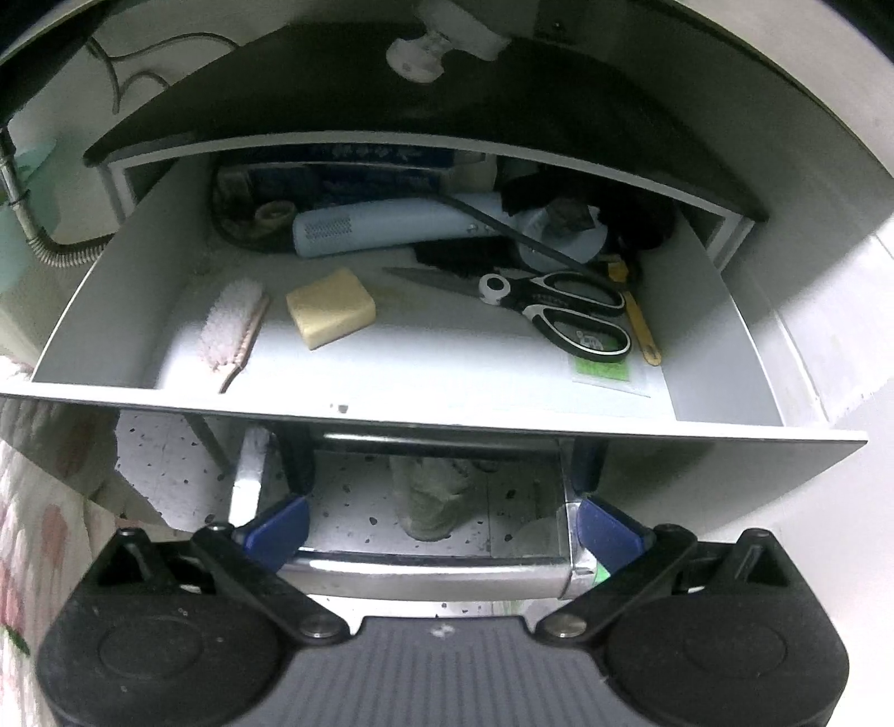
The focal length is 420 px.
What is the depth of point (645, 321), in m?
0.305
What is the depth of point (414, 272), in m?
0.303
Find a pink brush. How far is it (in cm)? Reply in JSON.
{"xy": [235, 329], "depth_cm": 25.2}
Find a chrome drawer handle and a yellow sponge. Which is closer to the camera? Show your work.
Chrome drawer handle: pixel (431, 576), depth ≈ 12.6 cm
Yellow sponge: pixel (330, 307), depth ≈ 26.5 cm
Depths: 12.6 < 26.5
Closer to the camera: chrome drawer handle
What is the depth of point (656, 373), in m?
0.286
